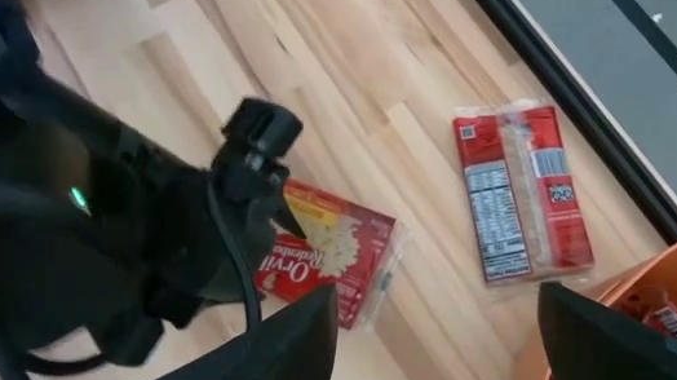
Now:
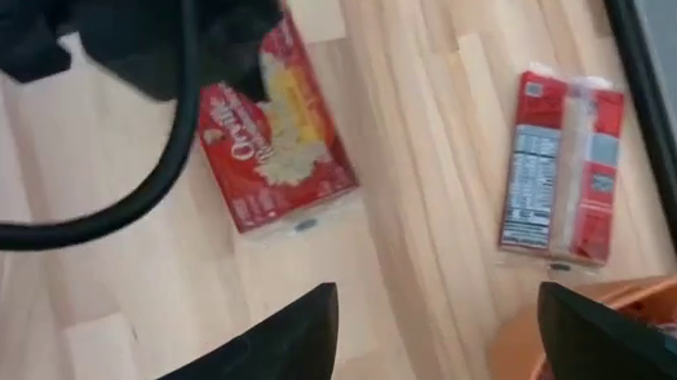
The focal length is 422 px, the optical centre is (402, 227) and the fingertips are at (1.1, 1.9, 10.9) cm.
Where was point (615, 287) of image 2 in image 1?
[603, 289]
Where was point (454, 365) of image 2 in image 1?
out of view
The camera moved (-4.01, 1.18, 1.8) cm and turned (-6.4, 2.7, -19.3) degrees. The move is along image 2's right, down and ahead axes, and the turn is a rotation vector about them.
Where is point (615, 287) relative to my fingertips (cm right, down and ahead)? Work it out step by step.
In image 1: (603, 289)
Lens distortion: small
Without the rotation = (603, 289) rotated by (6.4, -2.7, 19.3) degrees = (553, 299)
Disparity in x = 553 - 615 = -62 px
Pixels from centre = 553 - 402 = 151 px
Depth = (focal length · move right - pixels from centre · move ahead) / disparity = (422 · (-4.01) - 151 · 1.8) / (-62) = (-1692.22 - 271.8) / (-62) = -1964.02 / (-62) = 31.7 cm
Right of the camera ≈ 16.2 cm
Down from the camera ≈ 4.5 cm
Offset = (right, down, depth) - fingertips = (16.2, 4.5, 31.7) - (1.1, 1.9, 10.9) = (15.1, 2.6, 20.8) cm
Would the fingertips close on that exact spot? no
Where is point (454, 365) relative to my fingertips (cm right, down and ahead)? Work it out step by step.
In image 1: out of view, so can't triangulate
Depth ≈ 35.2 cm
Right of the camera = (x - centre x) · depth / focal length = (454 - 402) · 35.2 / 422 = 4.3 cm
Down from the camera = (y - centre y) · depth / focal length = (365 - 227) · 35.2 / 422 = 11.5 cm
Offset = (right, down, depth) - fingertips = (4.3, 11.5, 35.2) - (1.1, 1.9, 10.9) = (3.2, 9.6, 24.3) cm
Would the fingertips close on that exact spot? no
